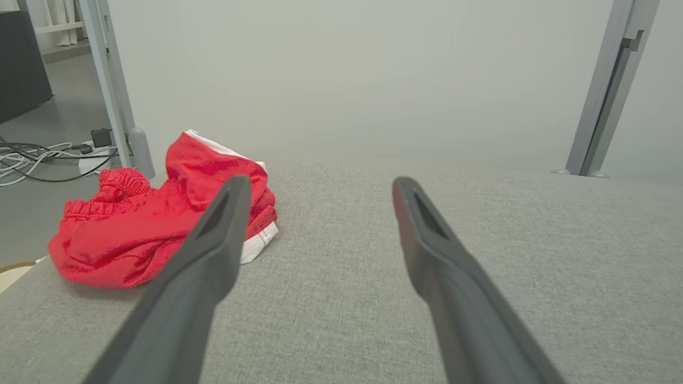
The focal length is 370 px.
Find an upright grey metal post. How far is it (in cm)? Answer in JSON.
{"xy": [613, 52], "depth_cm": 61.7}
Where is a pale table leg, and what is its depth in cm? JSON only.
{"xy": [98, 37], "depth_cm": 88.1}
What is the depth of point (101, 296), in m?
0.27
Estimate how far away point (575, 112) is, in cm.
67.0
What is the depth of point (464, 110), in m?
0.72
